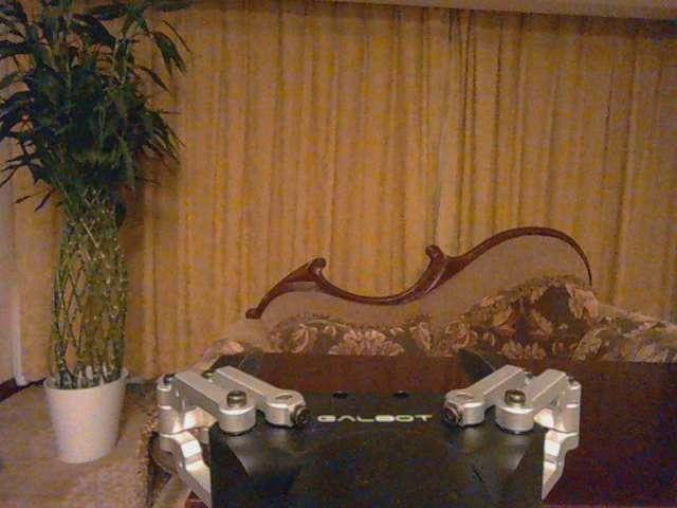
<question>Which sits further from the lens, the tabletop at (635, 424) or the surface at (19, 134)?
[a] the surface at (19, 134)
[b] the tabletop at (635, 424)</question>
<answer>a</answer>
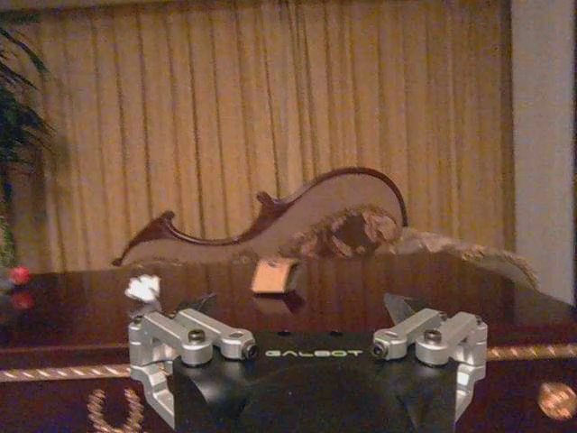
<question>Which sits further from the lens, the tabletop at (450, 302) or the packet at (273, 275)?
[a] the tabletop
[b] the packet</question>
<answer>b</answer>
